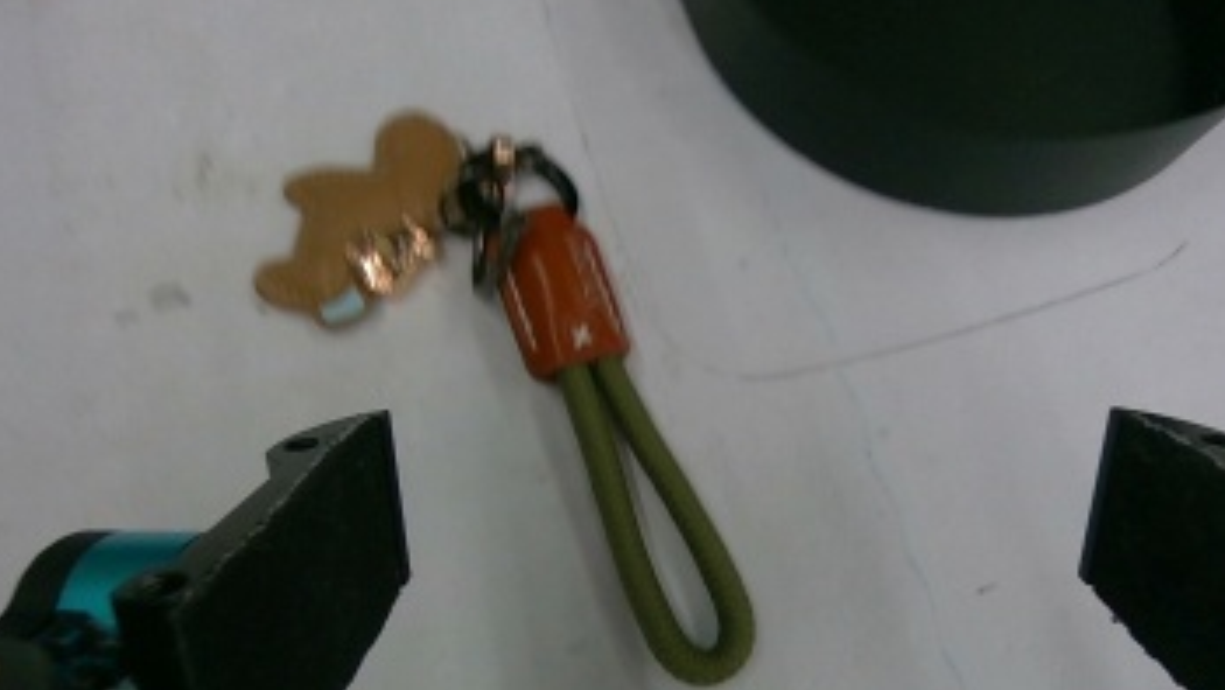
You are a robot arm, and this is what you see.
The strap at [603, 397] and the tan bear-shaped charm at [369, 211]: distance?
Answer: 7.1 cm
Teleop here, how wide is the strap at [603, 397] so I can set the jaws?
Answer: 1.9 cm
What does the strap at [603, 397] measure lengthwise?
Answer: 6.8 cm
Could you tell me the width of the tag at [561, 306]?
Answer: 2.2 cm
